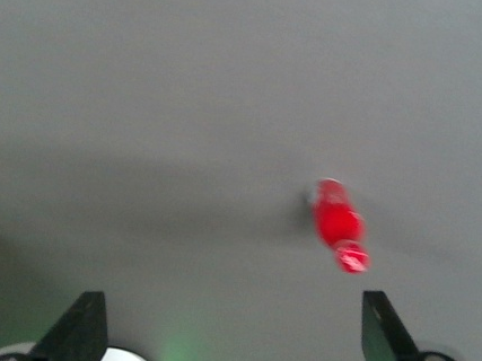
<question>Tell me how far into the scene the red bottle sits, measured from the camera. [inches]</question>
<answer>19.0 inches</answer>
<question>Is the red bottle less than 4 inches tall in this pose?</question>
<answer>no</answer>
